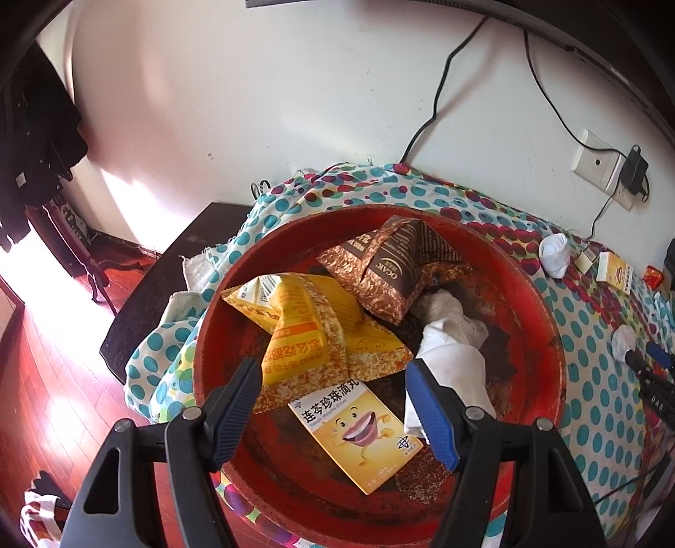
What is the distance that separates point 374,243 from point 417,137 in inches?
11.09

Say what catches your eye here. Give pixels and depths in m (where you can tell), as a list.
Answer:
- yellow medicine box [358,430]: 0.157 m
- round red basin [544,337]: 0.193 m
- yellow snack packet [304,325]: 0.160 m
- socket [595,165]
- dark table [168,269]: 0.499 m
- brown snack packet [387,269]: 0.199 m

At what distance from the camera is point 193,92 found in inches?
15.36

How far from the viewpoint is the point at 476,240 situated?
10.43 inches

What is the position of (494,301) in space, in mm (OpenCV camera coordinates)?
(183, 13, 253)

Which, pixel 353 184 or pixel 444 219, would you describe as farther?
pixel 353 184

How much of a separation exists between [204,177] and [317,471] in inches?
27.77

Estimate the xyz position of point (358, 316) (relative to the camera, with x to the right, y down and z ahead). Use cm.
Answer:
(1.9, 2.1, 19.9)

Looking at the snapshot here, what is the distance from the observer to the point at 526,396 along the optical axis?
0.607 feet

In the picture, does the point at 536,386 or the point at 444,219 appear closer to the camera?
the point at 536,386

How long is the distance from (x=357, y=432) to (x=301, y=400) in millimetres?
45

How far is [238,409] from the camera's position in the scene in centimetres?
8.1

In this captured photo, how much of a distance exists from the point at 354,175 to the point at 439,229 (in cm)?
18.8

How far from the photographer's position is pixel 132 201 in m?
0.815

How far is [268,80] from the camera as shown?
0.351 m

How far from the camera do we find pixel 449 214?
0.345 metres

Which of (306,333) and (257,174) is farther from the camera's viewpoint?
(257,174)

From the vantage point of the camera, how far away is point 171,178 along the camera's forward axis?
0.639m
